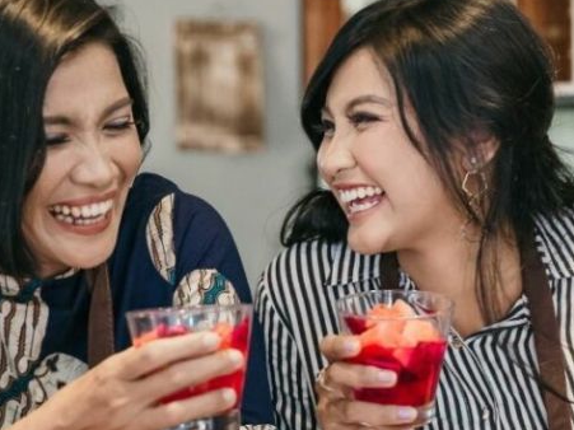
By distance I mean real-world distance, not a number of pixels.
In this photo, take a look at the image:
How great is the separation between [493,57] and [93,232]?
2.36 feet

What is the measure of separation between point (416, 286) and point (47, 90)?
0.74 meters

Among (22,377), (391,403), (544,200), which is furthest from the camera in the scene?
(544,200)

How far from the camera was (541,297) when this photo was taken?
192cm

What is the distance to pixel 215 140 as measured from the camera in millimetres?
5486

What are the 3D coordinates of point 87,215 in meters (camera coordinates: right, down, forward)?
(-0.27, 0.00, 1.61)

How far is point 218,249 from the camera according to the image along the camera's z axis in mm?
1759

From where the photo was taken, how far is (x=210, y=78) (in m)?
5.48

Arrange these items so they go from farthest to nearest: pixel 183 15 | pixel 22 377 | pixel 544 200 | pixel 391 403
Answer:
pixel 183 15 > pixel 544 200 > pixel 22 377 > pixel 391 403

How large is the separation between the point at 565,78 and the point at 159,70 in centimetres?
235

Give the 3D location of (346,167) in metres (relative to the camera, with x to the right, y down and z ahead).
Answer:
(0.09, -0.07, 1.84)

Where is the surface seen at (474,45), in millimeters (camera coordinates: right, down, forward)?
(302, -274, 1883)

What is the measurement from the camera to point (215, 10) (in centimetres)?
554

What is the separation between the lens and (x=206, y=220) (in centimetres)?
180

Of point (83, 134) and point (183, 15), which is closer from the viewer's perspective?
point (83, 134)

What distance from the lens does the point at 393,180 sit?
72.3 inches

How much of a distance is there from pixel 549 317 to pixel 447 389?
0.20 metres

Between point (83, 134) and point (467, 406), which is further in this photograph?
point (467, 406)

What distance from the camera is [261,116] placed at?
5567 millimetres

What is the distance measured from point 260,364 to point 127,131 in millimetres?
388

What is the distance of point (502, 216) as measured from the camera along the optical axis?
6.53 ft

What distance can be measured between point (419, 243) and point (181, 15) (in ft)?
12.2
